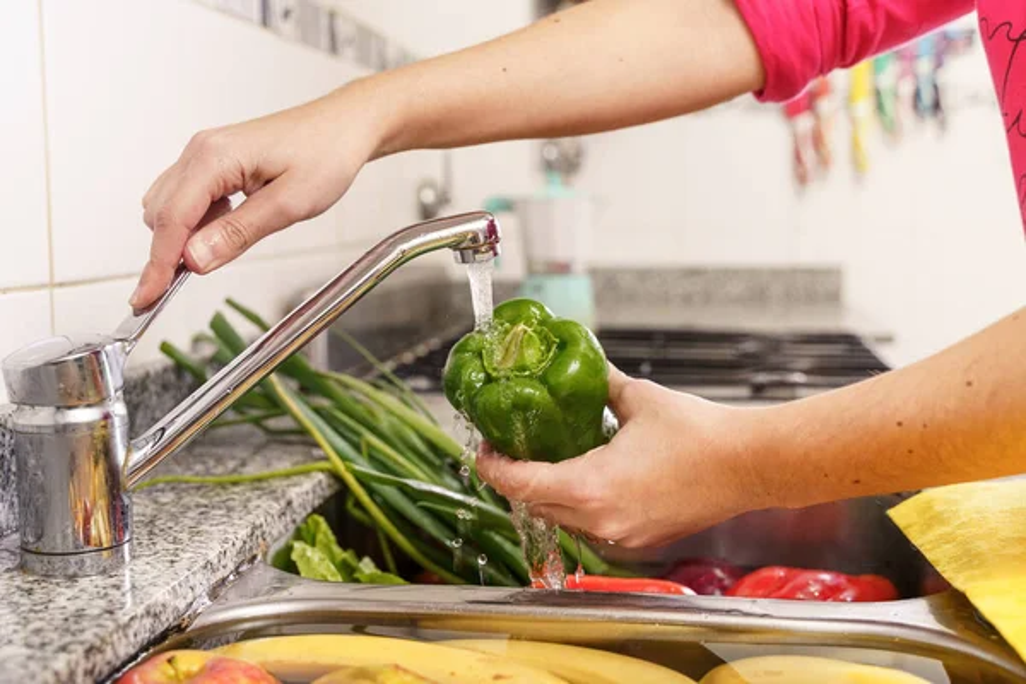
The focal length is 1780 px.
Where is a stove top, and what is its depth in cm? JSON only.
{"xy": [701, 363], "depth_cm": 181.4}
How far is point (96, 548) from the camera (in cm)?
98.8
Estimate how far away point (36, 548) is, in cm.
98.6
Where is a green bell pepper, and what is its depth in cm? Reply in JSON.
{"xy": [530, 383], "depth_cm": 105.5}
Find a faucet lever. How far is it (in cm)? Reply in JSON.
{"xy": [147, 313], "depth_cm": 102.1}
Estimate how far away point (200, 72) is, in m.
1.403
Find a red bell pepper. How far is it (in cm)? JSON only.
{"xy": [813, 585], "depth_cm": 120.0}
